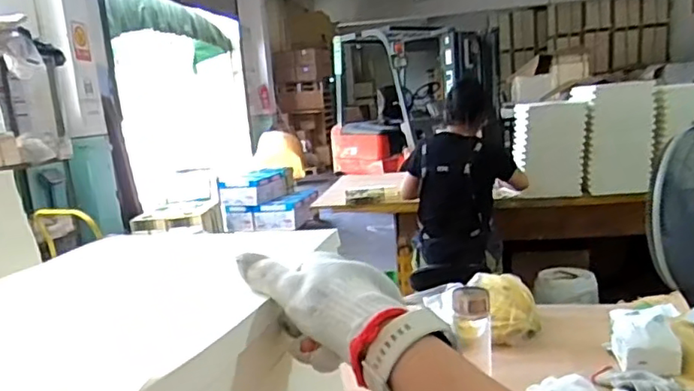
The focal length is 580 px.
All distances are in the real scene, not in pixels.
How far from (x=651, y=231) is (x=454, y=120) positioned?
3.668ft

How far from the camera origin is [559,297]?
2515 mm

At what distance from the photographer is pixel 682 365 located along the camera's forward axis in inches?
40.61

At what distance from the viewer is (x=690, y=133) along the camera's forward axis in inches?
57.07

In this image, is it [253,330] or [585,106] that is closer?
[253,330]

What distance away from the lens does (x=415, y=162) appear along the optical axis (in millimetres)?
2407

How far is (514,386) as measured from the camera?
1.071 meters

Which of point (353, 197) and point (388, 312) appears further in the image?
point (353, 197)

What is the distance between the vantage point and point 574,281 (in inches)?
99.30

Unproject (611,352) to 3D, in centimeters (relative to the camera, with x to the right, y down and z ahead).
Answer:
(50.2, 29.8, 109.7)

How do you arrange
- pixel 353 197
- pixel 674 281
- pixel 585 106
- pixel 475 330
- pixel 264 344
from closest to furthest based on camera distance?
pixel 264 344 → pixel 475 330 → pixel 674 281 → pixel 585 106 → pixel 353 197

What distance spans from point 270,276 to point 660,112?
2611mm

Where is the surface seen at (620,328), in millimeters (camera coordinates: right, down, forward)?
(511, 249, 1085)

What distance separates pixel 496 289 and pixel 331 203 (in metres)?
1.582

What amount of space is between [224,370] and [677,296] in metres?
1.272

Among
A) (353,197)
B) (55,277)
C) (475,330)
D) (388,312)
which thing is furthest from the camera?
(353,197)

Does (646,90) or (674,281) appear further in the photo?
(646,90)

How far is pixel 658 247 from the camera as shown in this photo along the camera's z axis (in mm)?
1381

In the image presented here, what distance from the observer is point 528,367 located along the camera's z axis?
1115mm

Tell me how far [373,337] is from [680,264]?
135.3cm

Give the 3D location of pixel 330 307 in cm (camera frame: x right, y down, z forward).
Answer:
(-1.0, 7.0, 35.7)

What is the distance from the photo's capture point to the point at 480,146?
7.579ft

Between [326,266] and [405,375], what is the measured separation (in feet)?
0.325
